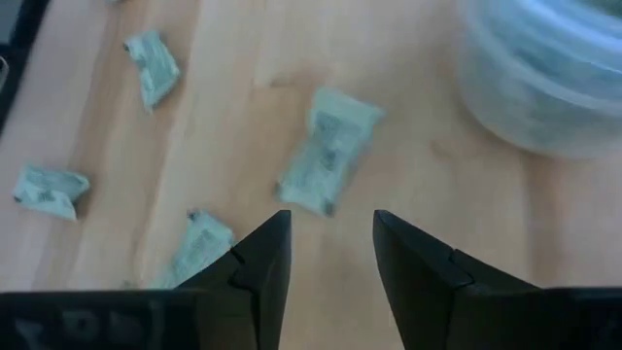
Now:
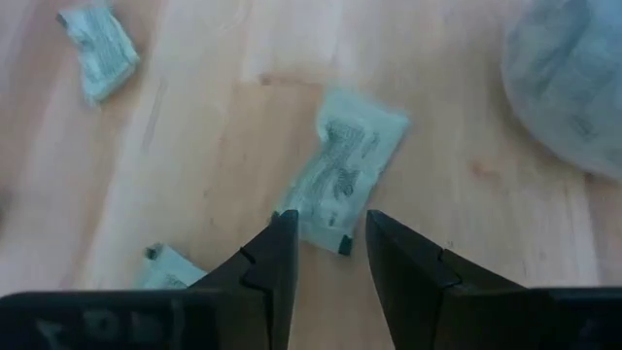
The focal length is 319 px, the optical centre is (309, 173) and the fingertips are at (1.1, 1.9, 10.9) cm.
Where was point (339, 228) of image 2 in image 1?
[323, 195]
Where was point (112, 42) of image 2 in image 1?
[160, 61]
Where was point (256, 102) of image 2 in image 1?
[266, 102]
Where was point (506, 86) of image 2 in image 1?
[458, 82]
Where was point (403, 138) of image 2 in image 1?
[377, 126]
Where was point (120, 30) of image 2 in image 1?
[166, 51]
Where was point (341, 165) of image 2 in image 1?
[327, 148]
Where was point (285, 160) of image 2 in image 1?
[286, 146]
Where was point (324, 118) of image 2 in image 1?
[315, 112]
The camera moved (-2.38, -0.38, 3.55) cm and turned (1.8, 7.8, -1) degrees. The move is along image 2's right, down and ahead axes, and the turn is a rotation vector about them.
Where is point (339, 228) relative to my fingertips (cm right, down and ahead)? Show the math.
Match in image 1: (323, 195)
Lens distortion: small
Without the rotation = (323, 195) rotated by (-1.8, -7.8, 1) degrees = (279, 205)
Disparity in x = 279 - 339 = -60 px
Pixels from centre = 279 - 309 = -30 px
Depth = (focal length * move right - pixels from centre * move ahead) / disparity = (319 * (-2.38) - (-30) * 3.55) / (-60) = (-759.22 - (-106.5)) / (-60) = -652.72 / (-60) = 10.9 cm
Right of the camera = (x - centre x) * depth / focal length = (339 - 309) * 10.9 / 319 = 1.0 cm
Down from the camera = (y - centre y) * depth / focal length = (228 - 173) * 10.9 / 319 = 1.9 cm
Offset = (right, down, depth) - fingertips = (1.0, 1.9, 10.9) - (1.1, 1.9, 10.9) = (-0.1, 0.0, 0.0) cm
Between the fingers? yes
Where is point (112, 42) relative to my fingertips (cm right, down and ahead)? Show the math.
Match in image 1: (160, 61)
Lens distortion: small
Without the rotation = (160, 61) rotated by (-1.8, -7.8, 1) degrees = (107, 61)
Disparity in y = 61 - 42 = 19 px
Pixels from centre = 61 - 173 = -112 px
Depth = (focal length * move down - pixels from centre * move ahead) / disparity = (319 * (-0.38) - (-112) * 3.55) / 19 = (-121.22 - (-397.6)) / 19 = 276.38 / 19 = 14.5 cm
Right of the camera = (x - centre x) * depth / focal length = (112 - 309) * 14.5 / 319 = -9.0 cm
Down from the camera = (y - centre y) * depth / focal length = (42 - 173) * 14.5 / 319 = -6.0 cm
Offset = (right, down, depth) - fingertips = (-9.0, -6.0, 14.5) - (1.1, 1.9, 10.9) = (-10.1, -7.9, 3.6) cm
Between the fingers? no
